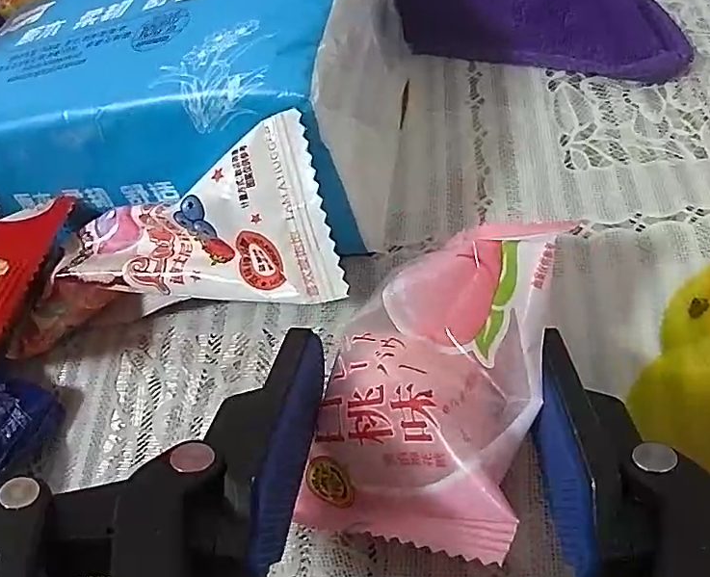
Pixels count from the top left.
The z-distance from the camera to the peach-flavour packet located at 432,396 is 10.3 centimeters.
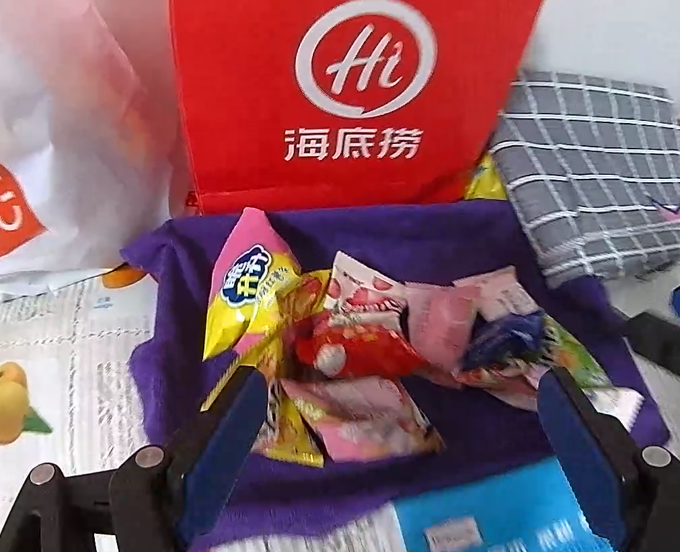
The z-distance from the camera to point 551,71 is 37.4 centimeters.
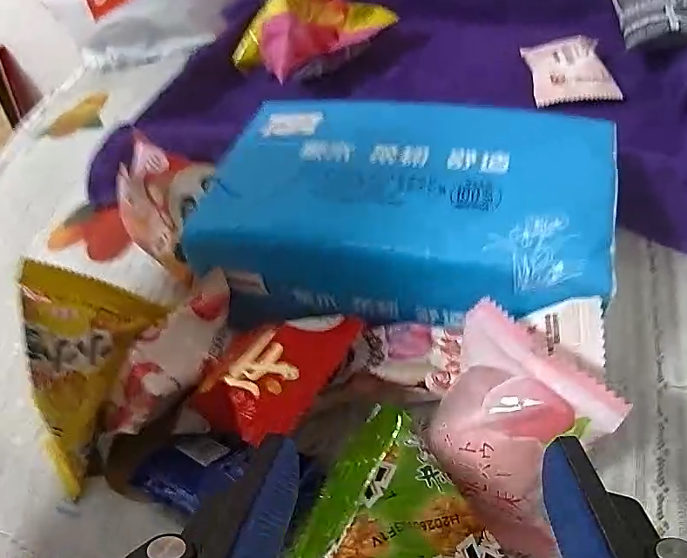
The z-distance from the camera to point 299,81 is 35.8 centimeters.
